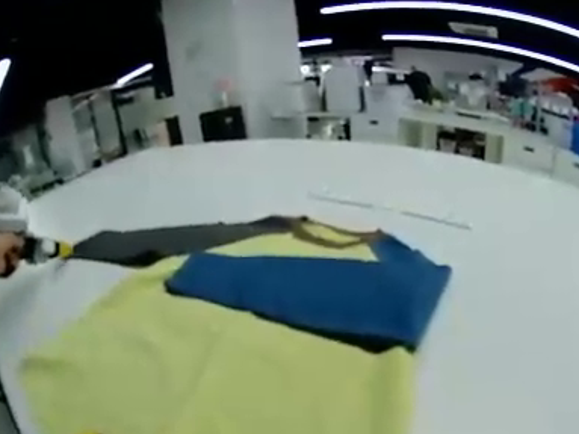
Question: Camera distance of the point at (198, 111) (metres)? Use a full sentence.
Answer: Relative to the camera, the point at (198, 111) sits at a depth of 3.28 metres.

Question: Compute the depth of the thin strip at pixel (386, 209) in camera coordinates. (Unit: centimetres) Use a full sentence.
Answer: The distance from the camera to the thin strip at pixel (386, 209) is 53 centimetres.

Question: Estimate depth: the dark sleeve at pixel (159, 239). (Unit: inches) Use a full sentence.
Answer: Looking through the camera, the dark sleeve at pixel (159, 239) is about 20 inches away.

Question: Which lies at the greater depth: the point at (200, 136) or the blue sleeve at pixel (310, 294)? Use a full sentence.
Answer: Ranking the point at (200, 136) and the blue sleeve at pixel (310, 294) by depth, the farther comes out as the point at (200, 136).

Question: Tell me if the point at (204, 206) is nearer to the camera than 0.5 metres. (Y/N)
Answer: N

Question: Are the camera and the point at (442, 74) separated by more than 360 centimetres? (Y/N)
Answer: Y

